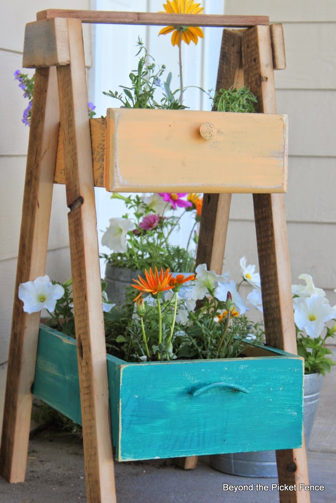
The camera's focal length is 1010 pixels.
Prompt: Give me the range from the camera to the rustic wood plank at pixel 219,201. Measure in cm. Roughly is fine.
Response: 218 centimetres.

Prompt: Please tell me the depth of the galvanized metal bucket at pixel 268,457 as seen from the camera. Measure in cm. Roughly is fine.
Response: 214 centimetres.

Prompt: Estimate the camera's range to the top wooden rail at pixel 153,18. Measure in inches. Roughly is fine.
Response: 74 inches.

